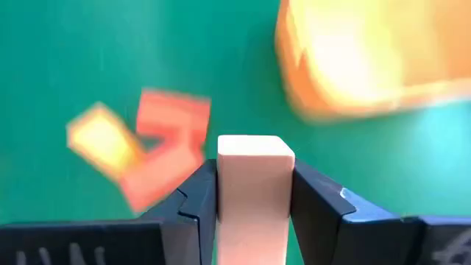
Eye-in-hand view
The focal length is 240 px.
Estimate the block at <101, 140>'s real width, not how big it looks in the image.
about 4.4 cm
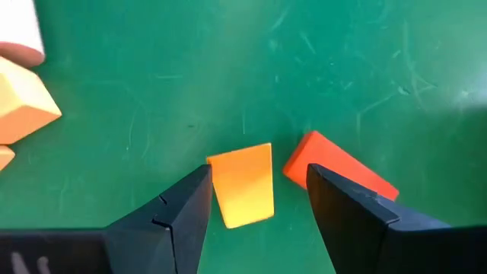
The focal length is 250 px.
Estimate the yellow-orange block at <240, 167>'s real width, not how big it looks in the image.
about 2.9 cm
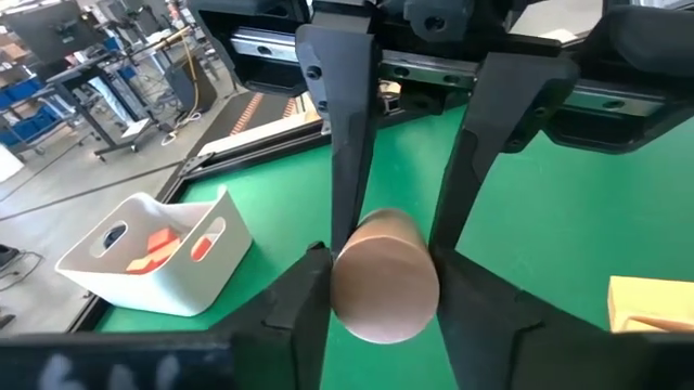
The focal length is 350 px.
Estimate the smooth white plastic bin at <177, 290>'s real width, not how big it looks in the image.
about 19.2 cm
